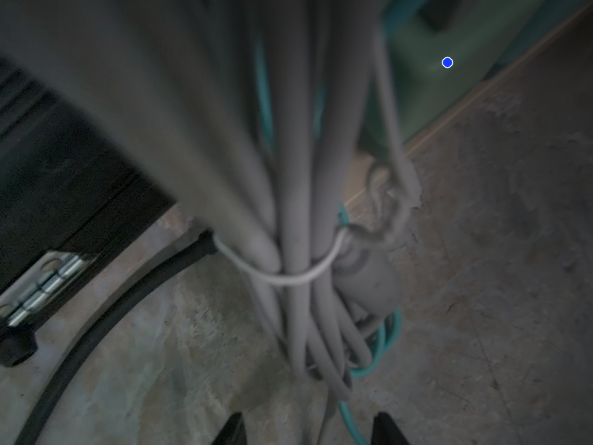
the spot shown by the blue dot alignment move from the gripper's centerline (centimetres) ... right by 2.9, then up by 9.1
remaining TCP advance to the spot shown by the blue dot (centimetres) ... 1.2
